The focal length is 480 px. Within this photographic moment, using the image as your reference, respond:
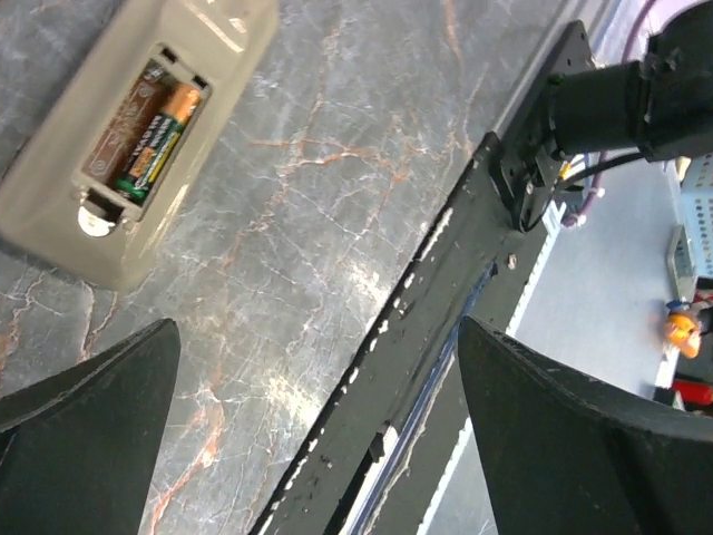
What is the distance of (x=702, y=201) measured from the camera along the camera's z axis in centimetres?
71.7

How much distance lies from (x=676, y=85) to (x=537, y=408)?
297 mm

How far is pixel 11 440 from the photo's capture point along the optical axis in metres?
0.07

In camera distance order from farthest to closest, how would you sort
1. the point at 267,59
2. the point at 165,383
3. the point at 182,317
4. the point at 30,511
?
1. the point at 267,59
2. the point at 182,317
3. the point at 165,383
4. the point at 30,511

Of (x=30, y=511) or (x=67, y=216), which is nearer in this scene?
(x=30, y=511)

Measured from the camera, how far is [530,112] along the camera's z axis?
0.37 m

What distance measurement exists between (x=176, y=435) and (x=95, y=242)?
8.6 centimetres

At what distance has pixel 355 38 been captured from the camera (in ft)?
0.81

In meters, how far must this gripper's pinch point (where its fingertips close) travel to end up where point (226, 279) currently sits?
0.07

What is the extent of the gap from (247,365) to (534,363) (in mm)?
136

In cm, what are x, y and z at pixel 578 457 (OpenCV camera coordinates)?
(3.6, 3.1, 8.1)

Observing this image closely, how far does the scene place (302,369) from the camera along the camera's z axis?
231mm

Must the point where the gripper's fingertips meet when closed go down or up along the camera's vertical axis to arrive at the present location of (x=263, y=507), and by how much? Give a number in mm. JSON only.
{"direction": "down", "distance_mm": 91}

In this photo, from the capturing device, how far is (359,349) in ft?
0.86

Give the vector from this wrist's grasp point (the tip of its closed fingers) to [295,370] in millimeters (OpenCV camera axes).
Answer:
(-17, 30, 80)

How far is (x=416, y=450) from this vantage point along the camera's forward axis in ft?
0.97

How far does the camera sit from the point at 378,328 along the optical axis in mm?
270

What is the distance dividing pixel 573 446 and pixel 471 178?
0.878 ft

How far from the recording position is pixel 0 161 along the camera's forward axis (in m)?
0.14

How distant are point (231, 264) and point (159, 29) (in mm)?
91

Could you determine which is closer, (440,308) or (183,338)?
(183,338)

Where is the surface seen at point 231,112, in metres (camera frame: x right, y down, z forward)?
(-0.047, -0.058, 0.178)

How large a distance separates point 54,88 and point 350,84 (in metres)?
0.14

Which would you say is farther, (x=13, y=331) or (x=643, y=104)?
(x=643, y=104)

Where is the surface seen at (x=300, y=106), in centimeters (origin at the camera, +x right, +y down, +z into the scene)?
(-2.7, -7.5, 22.3)

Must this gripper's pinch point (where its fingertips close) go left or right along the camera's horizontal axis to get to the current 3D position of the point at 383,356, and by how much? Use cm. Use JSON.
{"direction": "right", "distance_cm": 2.7}

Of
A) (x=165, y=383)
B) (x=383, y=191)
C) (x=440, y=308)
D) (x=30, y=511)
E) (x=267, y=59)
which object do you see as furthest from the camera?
(x=440, y=308)
